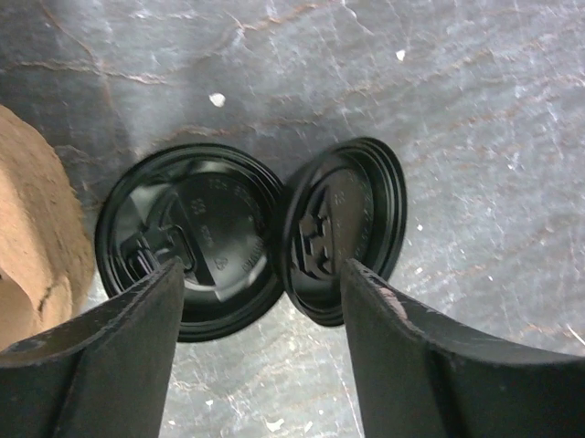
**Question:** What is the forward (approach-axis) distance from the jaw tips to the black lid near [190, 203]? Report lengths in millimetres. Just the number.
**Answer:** 45

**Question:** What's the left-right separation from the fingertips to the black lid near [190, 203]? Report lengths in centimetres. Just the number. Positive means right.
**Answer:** -3.3

